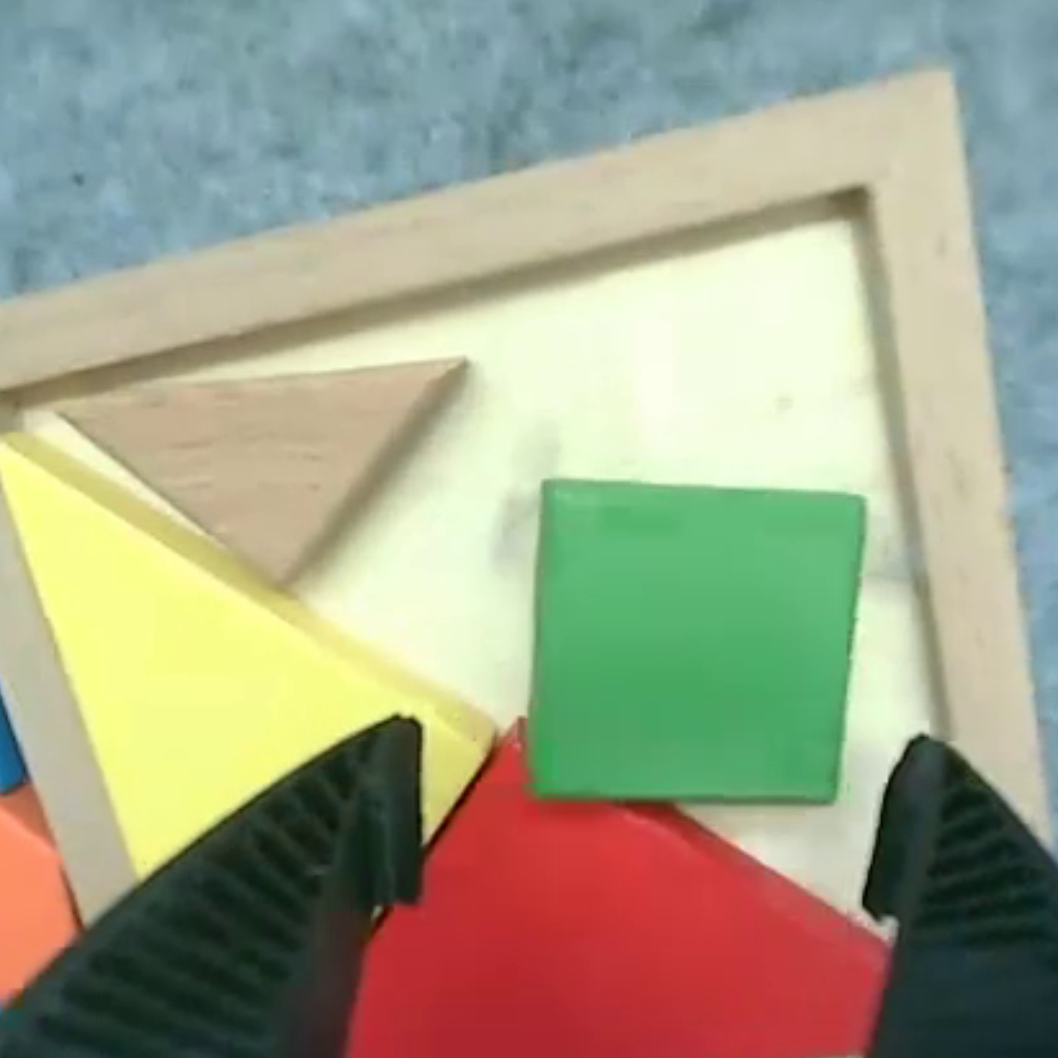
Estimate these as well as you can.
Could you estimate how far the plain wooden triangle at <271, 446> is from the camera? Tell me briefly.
The plain wooden triangle at <271, 446> sits about 5.2 inches away.

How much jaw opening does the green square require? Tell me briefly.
Around 1.4 inches, I'd say.

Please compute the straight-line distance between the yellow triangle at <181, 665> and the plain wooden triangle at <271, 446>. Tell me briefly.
Roughly 1.2 inches.

